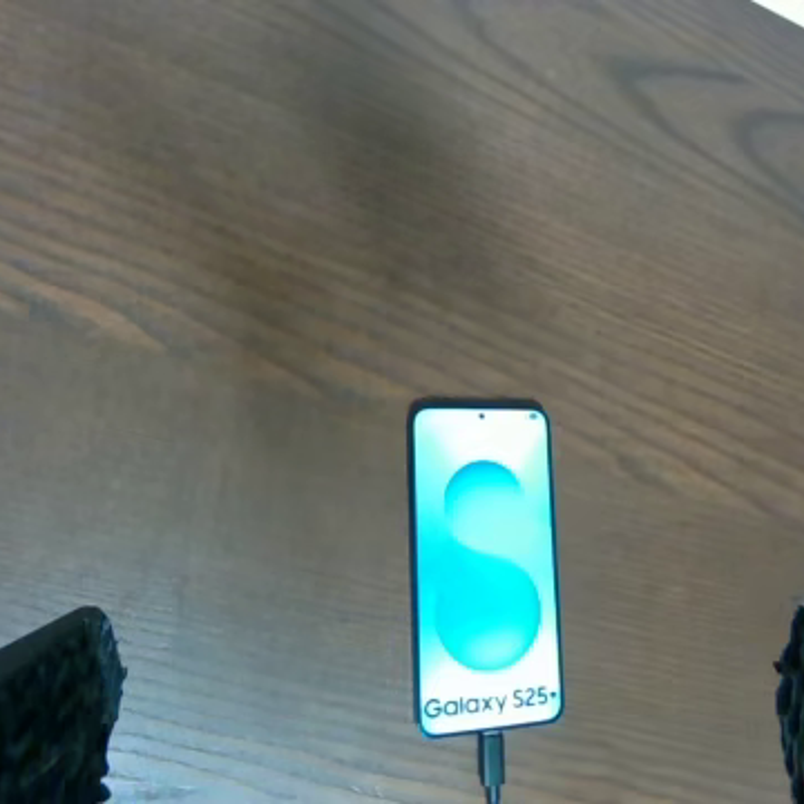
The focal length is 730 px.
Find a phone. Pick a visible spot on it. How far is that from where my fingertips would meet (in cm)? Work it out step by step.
Where the fingertips would meet: pixel (456, 660), depth ≈ 9.5 cm
Phone: pixel (481, 438), depth ≈ 36.9 cm
Forward = object depth - fingertip depth = 36.9 - 9.5 = 27.4 cm
Right of the fingertips ≈ 1.0 cm
Down from the fingertips ≈ -1.6 cm
Total distance = sqrt(forward^2 + right^2 + down^2) = sqrt(27.4^2 + 1.0^2 + (-1.6)^2) = 27.5 cm
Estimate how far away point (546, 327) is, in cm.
40.1
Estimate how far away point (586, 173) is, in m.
0.43
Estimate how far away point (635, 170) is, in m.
0.44
